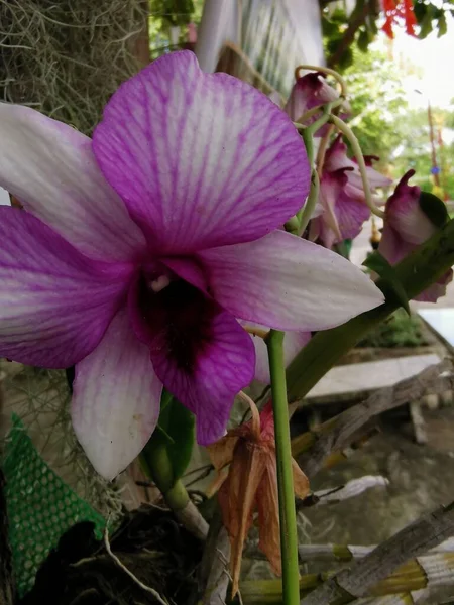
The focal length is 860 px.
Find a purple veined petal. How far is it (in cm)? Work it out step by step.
Location: (200, 156)
Endpoints: (107, 104), (297, 209)
Span in the image = √((297 - 107)² + (209 - 104)²) = 217 px
True span ≈ 3.5 cm
Distance from the camera = focal length · true span / span in the image = 860 · 3.5 / 217 = 13.9 cm
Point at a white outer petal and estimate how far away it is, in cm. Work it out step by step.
Location: (288, 282)
Endpoints: (205, 266), (382, 298)
Span in the image = √((382 - 205)² + (298 - 266)²) = 180 px
True span ≈ 3.1 cm
Distance from the camera = focal length · true span / span in the image = 860 · 3.1 / 180 = 14.8 cm
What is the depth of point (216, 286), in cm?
15.2
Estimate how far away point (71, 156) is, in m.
0.141
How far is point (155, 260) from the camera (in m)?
0.152
